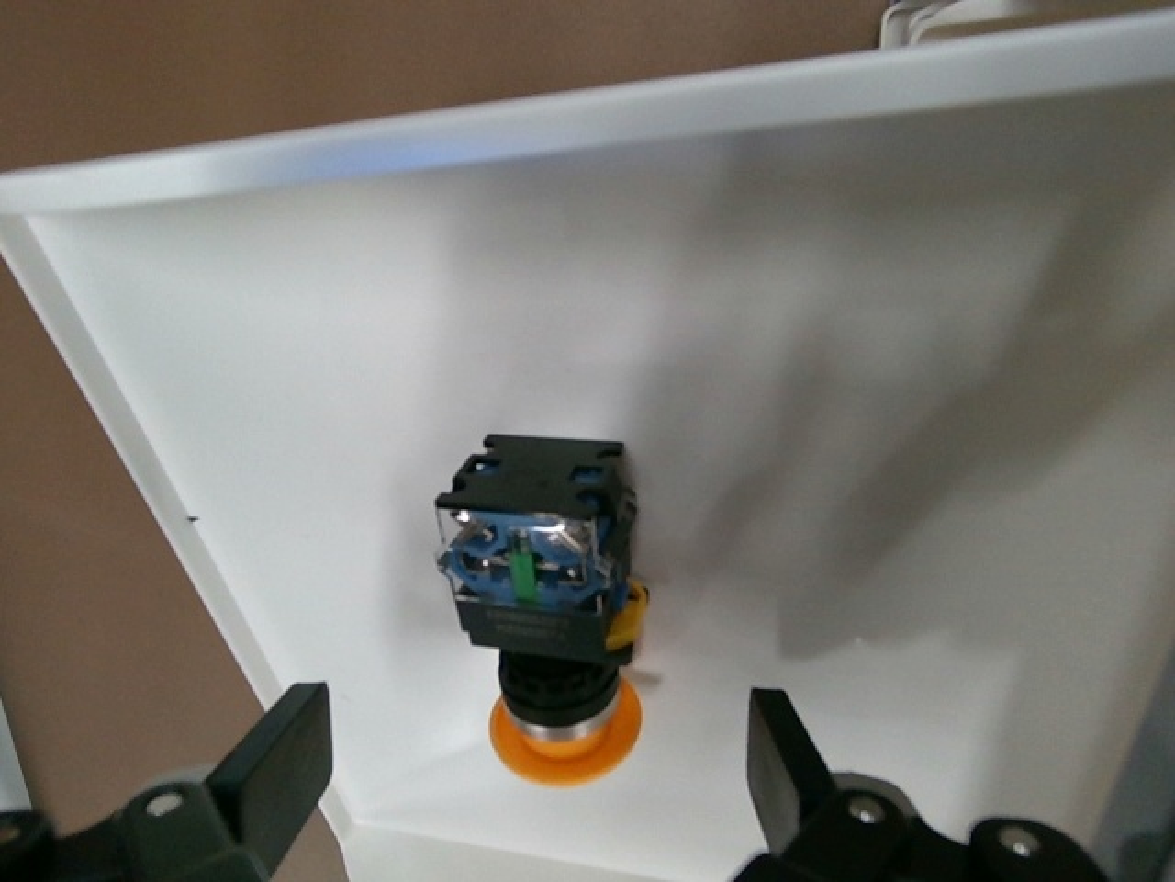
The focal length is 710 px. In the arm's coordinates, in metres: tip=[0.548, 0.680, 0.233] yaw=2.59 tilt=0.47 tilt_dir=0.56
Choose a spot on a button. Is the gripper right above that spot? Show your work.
Button: at (544, 590)
Where the gripper would land: (560, 656)
Gap right in the image: about -0.003 m
Gap up in the image: about 0.020 m
Image right, in the arm's axes = (cos(yaw), sin(yaw)) = (cos(2.59), sin(2.59)) = (-0.852, 0.524)
Image up, in the arm's axes = (-sin(yaw), cos(yaw)) = (-0.524, -0.852)
Move = gap right * image right + gap up * image up = -0.003 * (-0.852, 0.524) + 0.020 * (-0.524, -0.852) = (-0.008, -0.019) m
New position = tip + move = (0.548, 0.680) + (-0.008, -0.019) = (0.540, 0.661) m
Length of the move = sqrt((-0.008)^2 + (-0.019)^2) = 0.021 m
Lined up (within 0.02 m)? 0.021 >= 0.02, so no
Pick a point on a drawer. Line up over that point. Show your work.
Drawer: at (276, 350)
Where the gripper would land: (560, 656)
Gap right in the image: about -0.079 m
Gap up in the image: about 0.064 m
Image right, in the arm's axes = (cos(yaw), sin(yaw)) = (cos(2.59), sin(2.59)) = (-0.852, 0.524)
Image up, in the arm's axes = (-sin(yaw), cos(yaw)) = (-0.524, -0.852)
Move = gap right * image right + gap up * image up = -0.079 * (-0.852, 0.524) + 0.064 * (-0.524, -0.852) = (0.034, -0.096) m
New position = tip + move = (0.548, 0.680) + (0.034, -0.096) = (0.582, 0.584) m
Length of the move = sqrt(0.034^2 + (-0.096)^2) = 0.102 m
Already lined up (within 0.02 m)? 0.102 >= 0.02, so no
